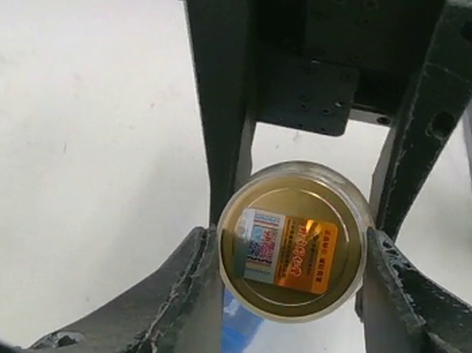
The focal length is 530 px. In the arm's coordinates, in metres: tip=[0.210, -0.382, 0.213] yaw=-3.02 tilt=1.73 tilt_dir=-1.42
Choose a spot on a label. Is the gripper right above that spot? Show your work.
Label: at (289, 249)
Going straight down, the gripper lands at: (297, 241)
Error right in the image: about -0.003 m
Error up in the image: about -0.011 m
Image right, in the arm's axes = (cos(yaw), sin(yaw)) = (cos(-3.02), sin(-3.02)) = (-0.993, -0.121)
Image up, in the arm's axes = (-sin(yaw), cos(yaw)) = (0.121, -0.993)
Move = error right * image right + error up * image up = -0.003 * (-0.993, -0.121) + (-0.011) * (0.121, -0.993) = (0.002, 0.011) m
Goal = tip + move = (0.210, -0.382) + (0.002, 0.011) = (0.212, -0.371) m
Length of the move = sqrt(0.002^2 + 0.011^2) = 0.011 m
Lined up (within 0.02 m)? 0.011 < 0.02, so yes
